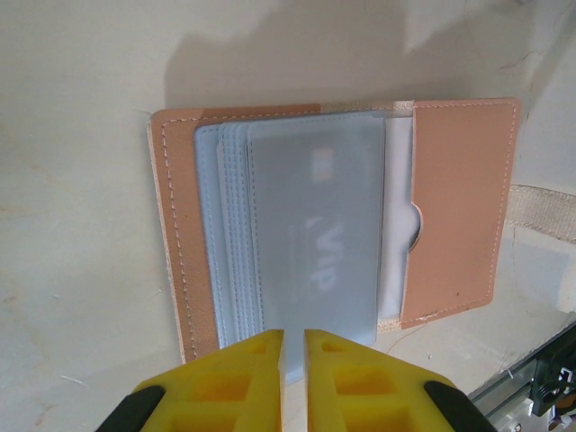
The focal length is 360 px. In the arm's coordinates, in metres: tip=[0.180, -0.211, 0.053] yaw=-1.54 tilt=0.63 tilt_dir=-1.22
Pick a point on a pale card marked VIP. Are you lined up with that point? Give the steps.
Pale card marked VIP: pixel (315, 235)
Spot straight below the gripper: (250, 308)
Gap right in the picture ~ 0.025 m
Gap up in the picture ~ 0.020 m
Picture right, in the arm's axes = (cos(yaw), sin(yaw)) = (cos(-1.54), sin(-1.54)) = (0.031, -1.000)
Picture up, in the arm's axes = (-sin(yaw), cos(yaw)) = (1.000, 0.031)
Move = gap right * picture right + gap up * picture up = 0.025 * (0.031, -1.000) + 0.020 * (1.000, 0.031) = (0.021, -0.024) m
New position = tip + move = (0.180, -0.211) + (0.021, -0.024) = (0.201, -0.235) m
Length of the move = sqrt(0.021**2 + (-0.024)**2) = 0.032 m
Lined up (within 0.02 m)? 0.032 >= 0.02, so no
